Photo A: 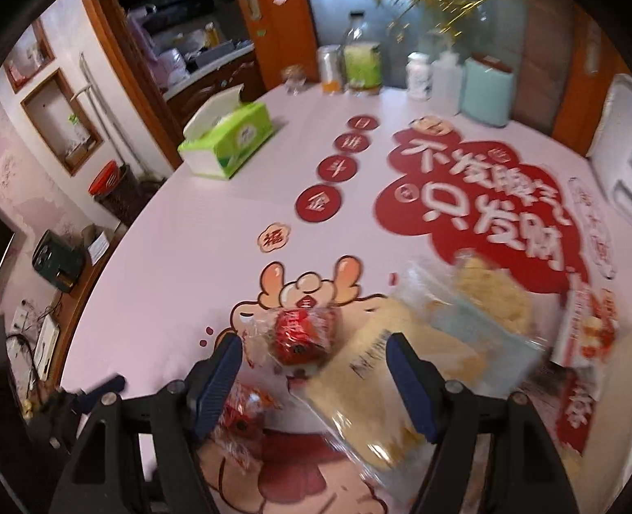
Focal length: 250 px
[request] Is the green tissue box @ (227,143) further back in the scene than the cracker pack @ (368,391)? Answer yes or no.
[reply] Yes
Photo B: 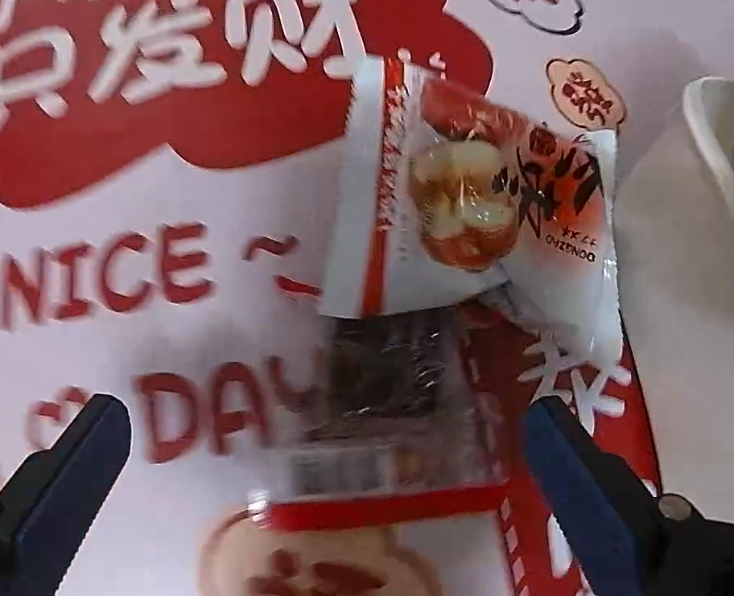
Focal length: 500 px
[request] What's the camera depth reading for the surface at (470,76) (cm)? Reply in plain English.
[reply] I'd say 22.0 centimeters.
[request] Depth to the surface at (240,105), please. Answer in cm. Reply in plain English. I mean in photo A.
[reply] The surface at (240,105) sits about 34.1 centimeters away.
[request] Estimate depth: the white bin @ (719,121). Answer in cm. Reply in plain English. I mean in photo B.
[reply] Approximately 14.2 centimeters.
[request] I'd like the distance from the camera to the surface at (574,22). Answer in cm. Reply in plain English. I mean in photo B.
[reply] 24.8 centimeters.
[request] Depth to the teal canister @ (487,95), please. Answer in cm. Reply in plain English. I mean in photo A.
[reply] Roughly 29.6 centimeters.
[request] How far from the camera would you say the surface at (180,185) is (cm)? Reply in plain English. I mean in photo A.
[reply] Estimated at 36.9 centimeters.
